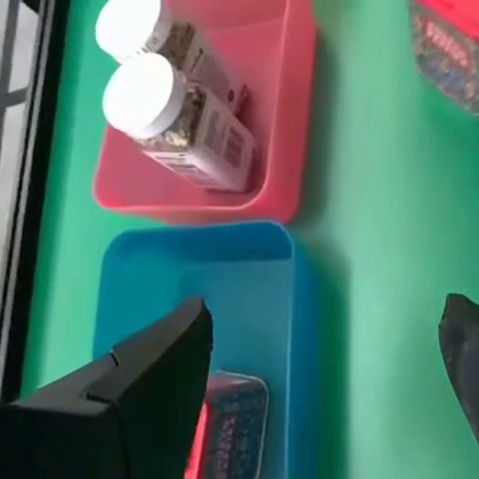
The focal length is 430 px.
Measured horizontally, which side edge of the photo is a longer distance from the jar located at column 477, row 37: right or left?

left

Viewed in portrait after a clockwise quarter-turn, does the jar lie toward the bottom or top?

bottom

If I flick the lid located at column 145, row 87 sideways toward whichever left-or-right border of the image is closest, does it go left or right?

left

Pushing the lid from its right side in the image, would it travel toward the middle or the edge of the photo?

the edge

